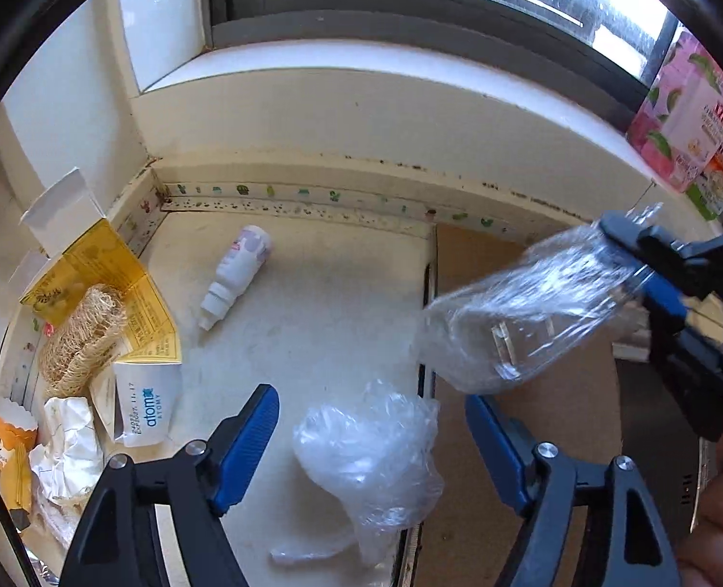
1. For this image, determine the depth of the point at [491, 514]. Tell me briefly.
Close to 0.117 m.
2. Tell me which of the point at [280, 417] and the point at [276, 229] sits nearer to the lens. Tell me briefly.
The point at [280, 417] is the nearer one.
3. Which sits in front relative to the camera, the point at [212, 335] or the point at [538, 413]? Tell me briefly.
Going with the point at [538, 413].
4. How far back from the lens is the point at [179, 319]? Tell me briefly.
0.175 m from the camera.
5. How far does the camera sit from the point at [319, 86]? Tell me briefly.
Close to 0.155 m.
